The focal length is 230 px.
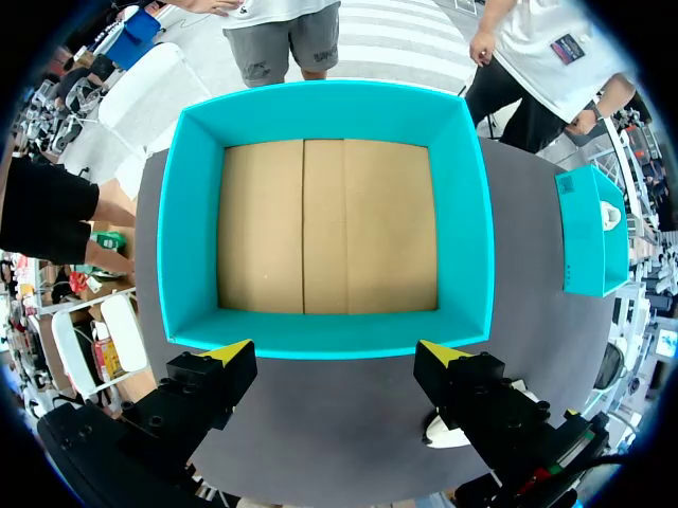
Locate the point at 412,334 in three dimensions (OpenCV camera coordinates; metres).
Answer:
(0.085, 0.085, 0.231)

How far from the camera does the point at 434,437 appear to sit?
287 mm

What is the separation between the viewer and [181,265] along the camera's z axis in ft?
0.771

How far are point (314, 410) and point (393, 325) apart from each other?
23.0 centimetres

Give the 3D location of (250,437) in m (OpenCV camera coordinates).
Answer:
(-0.184, 0.380, 0.338)

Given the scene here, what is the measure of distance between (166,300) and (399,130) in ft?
1.284

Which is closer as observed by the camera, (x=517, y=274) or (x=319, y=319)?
(x=319, y=319)

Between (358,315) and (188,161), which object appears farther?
(358,315)

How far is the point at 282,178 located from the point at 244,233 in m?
0.105

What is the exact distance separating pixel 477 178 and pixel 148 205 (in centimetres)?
56.6

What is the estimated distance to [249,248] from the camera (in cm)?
33.0

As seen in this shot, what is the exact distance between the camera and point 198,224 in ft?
0.900

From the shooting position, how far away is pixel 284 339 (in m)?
0.229

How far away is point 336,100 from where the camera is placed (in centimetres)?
22.9

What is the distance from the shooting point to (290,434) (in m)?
0.339

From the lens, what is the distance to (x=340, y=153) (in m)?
0.330

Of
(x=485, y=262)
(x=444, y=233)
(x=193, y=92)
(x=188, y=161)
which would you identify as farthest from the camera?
(x=193, y=92)

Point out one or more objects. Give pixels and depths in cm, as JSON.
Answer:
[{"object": "open shoebox", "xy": [192, 212], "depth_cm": 25.7}]
